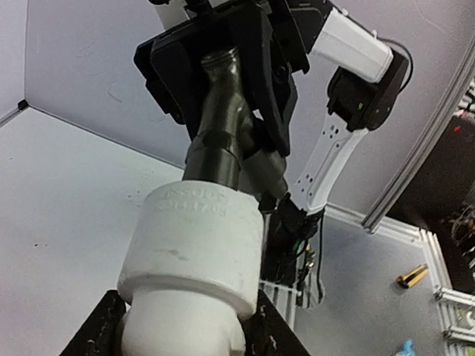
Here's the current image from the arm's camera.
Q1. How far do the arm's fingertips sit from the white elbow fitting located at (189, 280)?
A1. 34 mm

